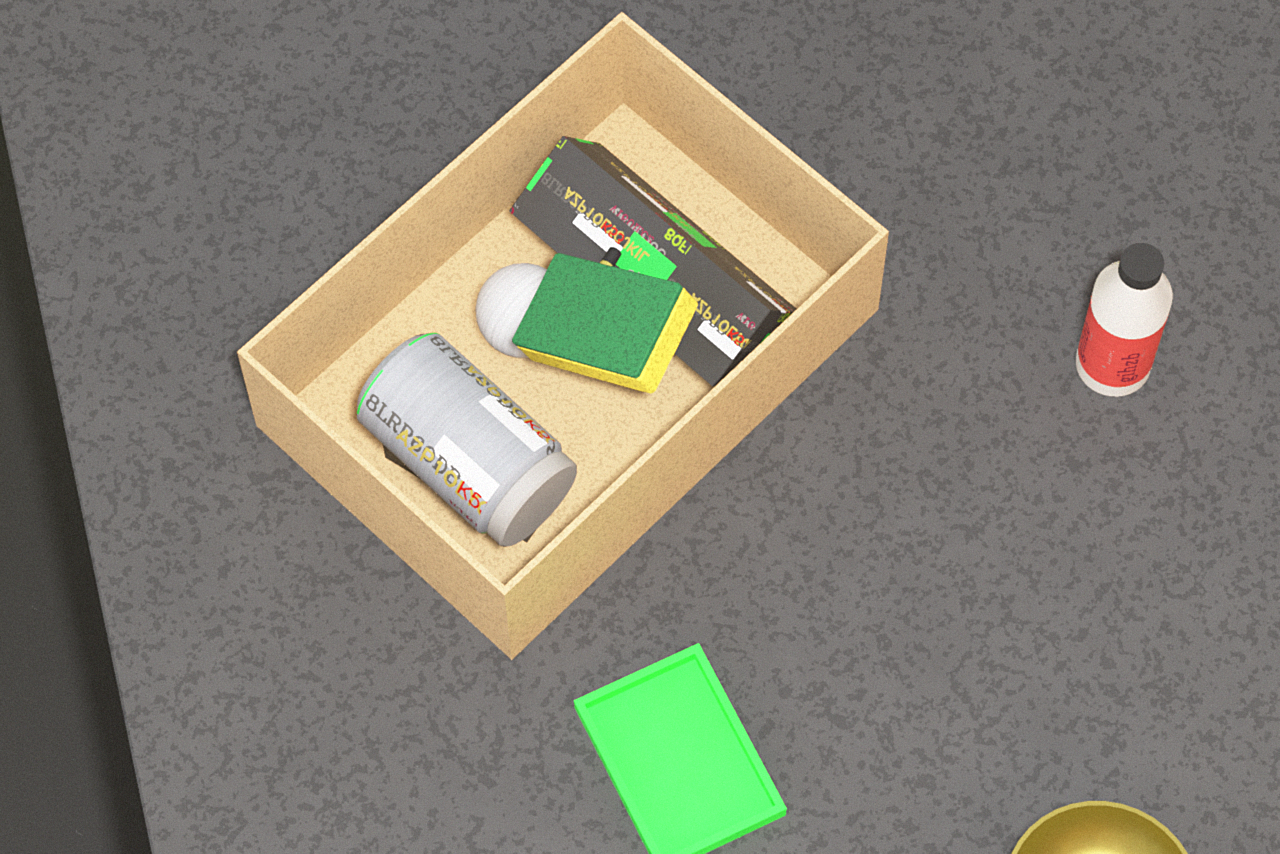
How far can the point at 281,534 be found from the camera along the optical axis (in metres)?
2.324

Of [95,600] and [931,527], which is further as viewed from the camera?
[95,600]

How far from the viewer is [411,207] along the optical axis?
2301 mm

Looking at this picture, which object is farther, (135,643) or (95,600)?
(95,600)

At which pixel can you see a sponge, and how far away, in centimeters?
(605, 322), 224.6 centimeters

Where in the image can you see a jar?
[466, 438]

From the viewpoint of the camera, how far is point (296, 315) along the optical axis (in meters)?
2.274

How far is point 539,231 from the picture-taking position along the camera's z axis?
2.357 m

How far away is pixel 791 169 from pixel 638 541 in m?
0.286

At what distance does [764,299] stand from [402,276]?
0.877ft

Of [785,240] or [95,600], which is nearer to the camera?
[785,240]

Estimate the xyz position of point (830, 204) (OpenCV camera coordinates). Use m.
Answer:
(0.135, -0.158, 2.318)

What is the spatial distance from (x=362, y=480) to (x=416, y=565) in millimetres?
88

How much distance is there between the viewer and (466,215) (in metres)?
2.384

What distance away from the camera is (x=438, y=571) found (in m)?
2.263

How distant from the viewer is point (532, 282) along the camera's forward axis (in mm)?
2330

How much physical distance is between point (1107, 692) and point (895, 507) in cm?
20.0

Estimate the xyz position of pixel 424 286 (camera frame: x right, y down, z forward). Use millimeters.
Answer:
(-158, -103, 2404)

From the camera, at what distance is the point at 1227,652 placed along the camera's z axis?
7.491ft
